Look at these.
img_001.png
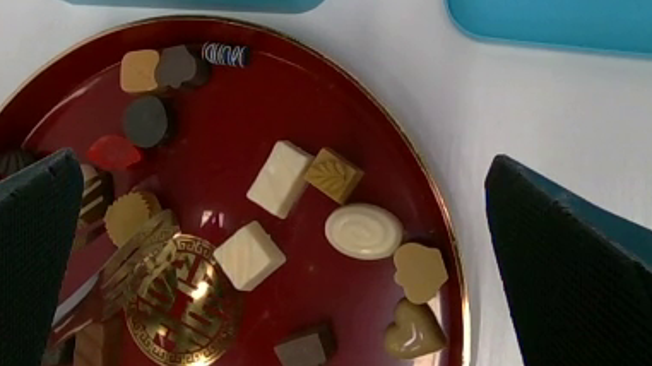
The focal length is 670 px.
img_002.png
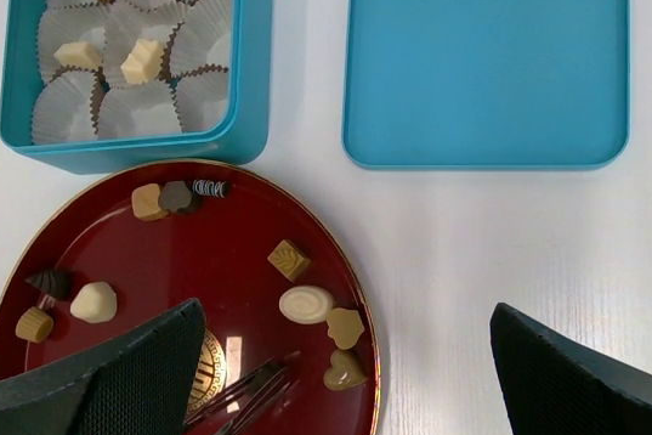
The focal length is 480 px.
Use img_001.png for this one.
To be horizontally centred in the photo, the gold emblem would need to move right.
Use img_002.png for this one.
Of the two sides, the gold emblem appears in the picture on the left.
